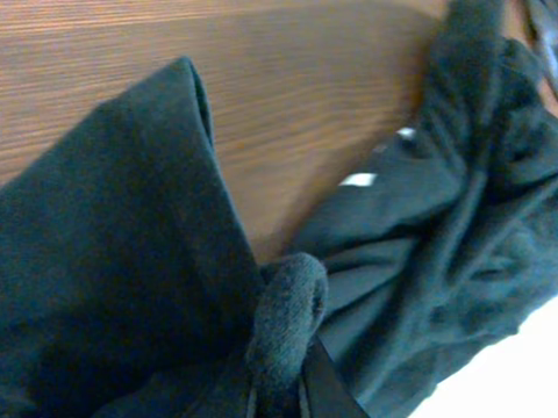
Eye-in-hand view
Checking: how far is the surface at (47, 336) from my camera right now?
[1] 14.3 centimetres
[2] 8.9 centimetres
[1] 14.3 centimetres
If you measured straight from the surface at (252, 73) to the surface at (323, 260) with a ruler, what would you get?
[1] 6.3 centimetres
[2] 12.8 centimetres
[2] 12.8 centimetres
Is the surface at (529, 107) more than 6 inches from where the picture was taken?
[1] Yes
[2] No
[1] Yes
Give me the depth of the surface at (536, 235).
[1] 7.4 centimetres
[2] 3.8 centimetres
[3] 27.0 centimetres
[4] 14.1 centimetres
[3] 27.0 centimetres
